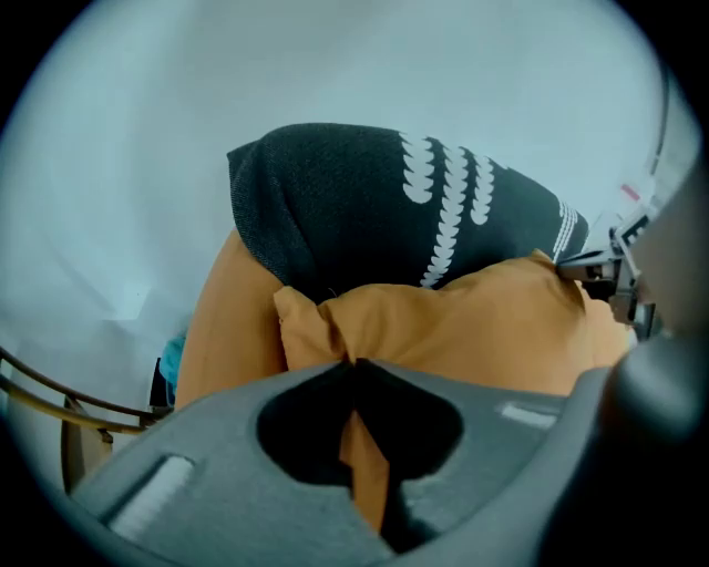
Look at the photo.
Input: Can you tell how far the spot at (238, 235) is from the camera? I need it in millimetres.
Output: Roughly 190 millimetres.
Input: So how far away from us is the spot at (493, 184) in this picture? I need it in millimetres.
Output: The spot at (493, 184) sits about 208 millimetres away.
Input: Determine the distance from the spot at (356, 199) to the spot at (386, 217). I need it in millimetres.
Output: Approximately 45 millimetres.
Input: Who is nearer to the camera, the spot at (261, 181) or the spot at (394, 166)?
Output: Going with the spot at (261, 181).
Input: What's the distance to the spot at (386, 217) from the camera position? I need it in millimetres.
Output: I'd estimate 203 millimetres.
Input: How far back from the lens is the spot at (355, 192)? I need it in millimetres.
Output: I'd estimate 180 millimetres.
